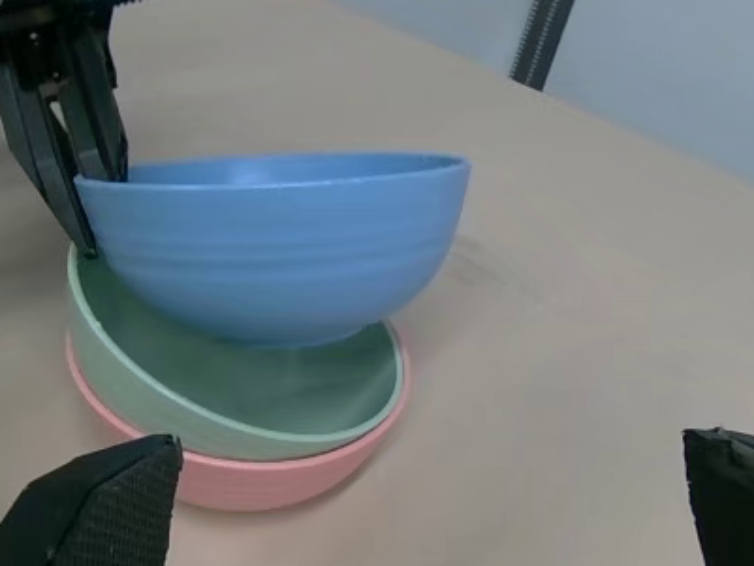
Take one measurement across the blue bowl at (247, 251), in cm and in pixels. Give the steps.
Physical size: about 11.8 cm
Edges: (105, 258), (451, 243)
Apparent size = sqrt((451 - 105)^2 + (258 - 243)^2) = 346 px
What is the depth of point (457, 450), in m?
0.34
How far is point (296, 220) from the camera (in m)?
0.22
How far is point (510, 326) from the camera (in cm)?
42.2
